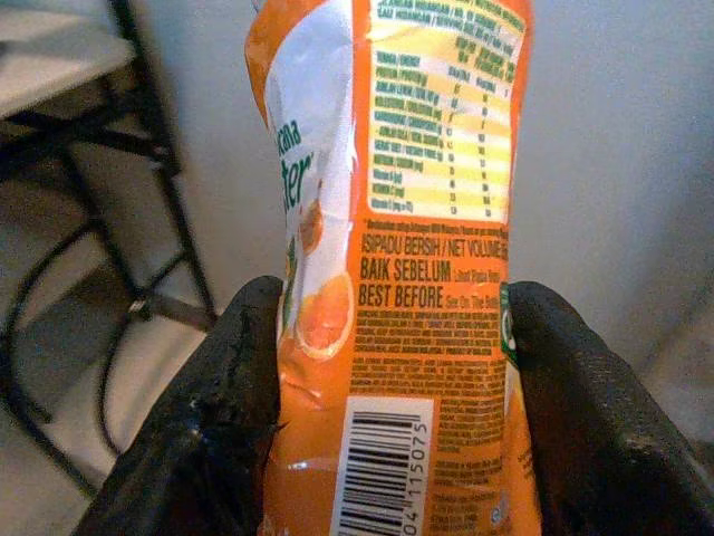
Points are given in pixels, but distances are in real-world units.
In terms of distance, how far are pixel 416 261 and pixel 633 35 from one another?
388 millimetres

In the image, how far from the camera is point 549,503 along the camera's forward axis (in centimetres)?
6.7

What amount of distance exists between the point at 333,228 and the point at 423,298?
0.02m

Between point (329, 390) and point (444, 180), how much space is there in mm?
36

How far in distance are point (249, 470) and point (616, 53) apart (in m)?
0.42

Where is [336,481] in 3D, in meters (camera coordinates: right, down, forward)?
(-0.003, 0.031, 0.064)

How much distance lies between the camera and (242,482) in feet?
0.20

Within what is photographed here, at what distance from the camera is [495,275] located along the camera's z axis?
71 millimetres

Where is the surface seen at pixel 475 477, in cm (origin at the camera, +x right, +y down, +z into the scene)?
(1.7, 3.1, 6.5)

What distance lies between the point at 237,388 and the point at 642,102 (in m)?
0.43

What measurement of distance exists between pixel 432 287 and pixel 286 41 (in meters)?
0.05

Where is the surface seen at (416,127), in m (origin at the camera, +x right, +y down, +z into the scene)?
(0.009, -0.021, 0.069)

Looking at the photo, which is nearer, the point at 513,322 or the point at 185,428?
the point at 185,428

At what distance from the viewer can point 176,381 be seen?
6.5 centimetres

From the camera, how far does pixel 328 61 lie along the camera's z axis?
7.1 centimetres

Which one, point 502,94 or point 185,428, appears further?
point 502,94

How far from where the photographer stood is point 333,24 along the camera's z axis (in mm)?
70

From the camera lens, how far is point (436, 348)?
2.59 inches

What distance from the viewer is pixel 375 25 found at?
2.73 inches

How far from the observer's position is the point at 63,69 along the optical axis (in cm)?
44.7
